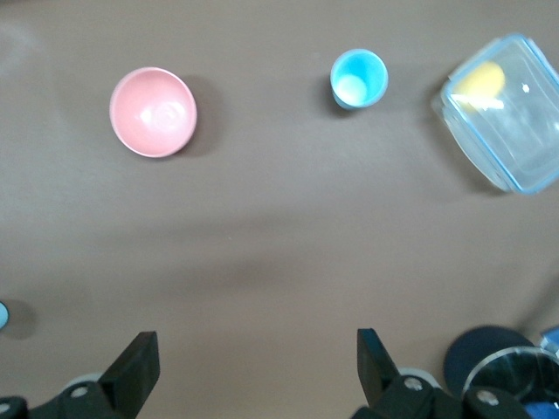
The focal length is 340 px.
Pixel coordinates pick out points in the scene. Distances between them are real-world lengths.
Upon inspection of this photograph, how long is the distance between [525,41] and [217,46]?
0.454 metres

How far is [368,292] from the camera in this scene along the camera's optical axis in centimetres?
58.6

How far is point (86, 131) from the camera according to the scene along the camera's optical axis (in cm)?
58.1

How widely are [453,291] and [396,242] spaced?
0.434 ft

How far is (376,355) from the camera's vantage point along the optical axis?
12.3 centimetres

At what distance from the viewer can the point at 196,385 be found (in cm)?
62.4

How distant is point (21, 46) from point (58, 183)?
9.34 inches

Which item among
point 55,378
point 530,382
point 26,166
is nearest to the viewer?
point 530,382

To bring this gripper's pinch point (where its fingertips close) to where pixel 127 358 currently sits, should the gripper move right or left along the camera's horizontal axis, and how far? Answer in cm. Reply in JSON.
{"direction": "left", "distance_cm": 4.6}

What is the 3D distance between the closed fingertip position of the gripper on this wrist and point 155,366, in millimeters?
48

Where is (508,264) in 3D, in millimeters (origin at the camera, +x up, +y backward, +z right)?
(-92, -567, 385)

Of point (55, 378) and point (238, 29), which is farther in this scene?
point (55, 378)

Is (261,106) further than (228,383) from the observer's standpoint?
No

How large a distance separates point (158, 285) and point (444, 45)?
0.628 meters

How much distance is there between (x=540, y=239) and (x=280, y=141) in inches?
18.23

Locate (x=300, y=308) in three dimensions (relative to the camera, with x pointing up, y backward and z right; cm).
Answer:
(-17.2, -59.6, 3.4)

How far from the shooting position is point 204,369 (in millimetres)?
620

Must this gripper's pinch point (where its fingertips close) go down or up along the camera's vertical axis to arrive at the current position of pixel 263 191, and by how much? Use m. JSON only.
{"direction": "up", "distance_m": 0.093}

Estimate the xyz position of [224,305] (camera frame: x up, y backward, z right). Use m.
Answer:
(-0.170, -0.603, -0.101)

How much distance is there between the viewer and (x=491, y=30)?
528 mm

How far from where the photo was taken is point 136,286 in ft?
1.998

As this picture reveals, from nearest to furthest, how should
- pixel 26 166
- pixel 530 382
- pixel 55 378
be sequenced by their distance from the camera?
pixel 530 382 < pixel 26 166 < pixel 55 378

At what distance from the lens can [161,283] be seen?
1.987 ft

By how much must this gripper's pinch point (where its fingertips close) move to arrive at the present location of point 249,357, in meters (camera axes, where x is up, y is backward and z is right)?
(-0.207, -0.448, -0.047)

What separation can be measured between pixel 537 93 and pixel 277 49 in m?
0.392

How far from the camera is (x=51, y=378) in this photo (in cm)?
63.8
